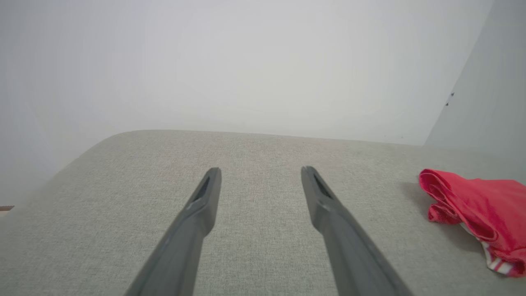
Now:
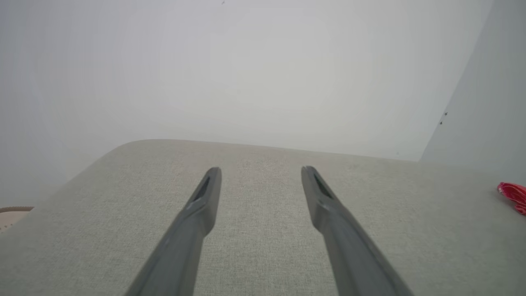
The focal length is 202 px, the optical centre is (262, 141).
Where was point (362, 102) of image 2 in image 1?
[365, 84]
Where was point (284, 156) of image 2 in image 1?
[282, 144]
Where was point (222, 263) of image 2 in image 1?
[212, 269]
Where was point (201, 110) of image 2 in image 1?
[193, 98]
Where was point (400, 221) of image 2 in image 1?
[410, 213]
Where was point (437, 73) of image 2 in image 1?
[444, 50]
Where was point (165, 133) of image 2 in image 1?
[156, 123]
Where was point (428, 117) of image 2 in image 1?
[434, 99]
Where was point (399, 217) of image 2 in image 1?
[409, 208]
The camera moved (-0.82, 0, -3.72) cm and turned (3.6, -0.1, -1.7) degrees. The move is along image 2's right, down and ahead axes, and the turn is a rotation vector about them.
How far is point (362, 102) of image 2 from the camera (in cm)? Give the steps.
In image 1: (365, 84)
Lens distortion: small
Without the rotation = (365, 84) rotated by (-3.6, 0.1, 1.7) degrees = (365, 100)
Shift in x = 365 - 362 = 3 px, too small to triangulate
Depth by eye ≈ 69.5 cm
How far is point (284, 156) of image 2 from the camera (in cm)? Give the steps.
In image 1: (282, 144)
Lens distortion: small
Without the rotation = (282, 144) rotated by (-3.6, 0.1, 1.7) degrees = (282, 157)
Shift in x = 282 - 284 = -2 px, too small to triangulate
Depth by eye ≈ 48.9 cm
